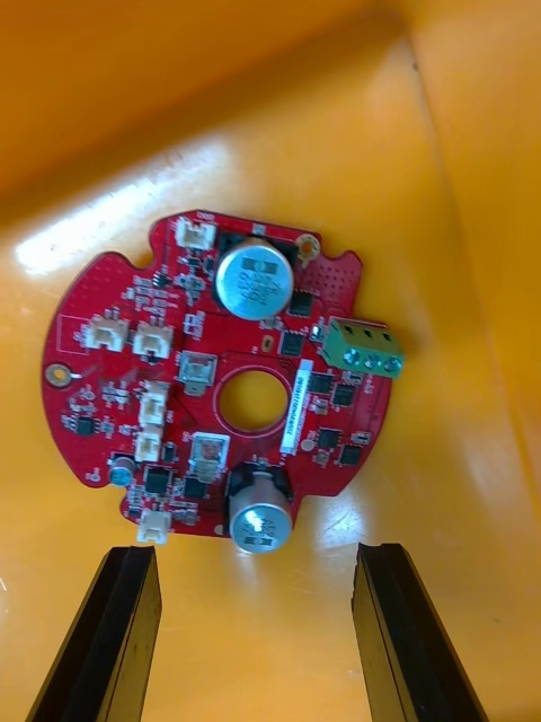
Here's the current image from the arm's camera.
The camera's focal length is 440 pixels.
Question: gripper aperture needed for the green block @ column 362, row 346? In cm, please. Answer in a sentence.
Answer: In reality, the green block @ column 362, row 346 is 1.9 cm wide.

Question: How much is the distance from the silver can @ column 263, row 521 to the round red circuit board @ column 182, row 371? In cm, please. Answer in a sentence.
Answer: The round red circuit board @ column 182, row 371 lies at a distance from the silver can @ column 263, row 521 of about 4.3 cm.

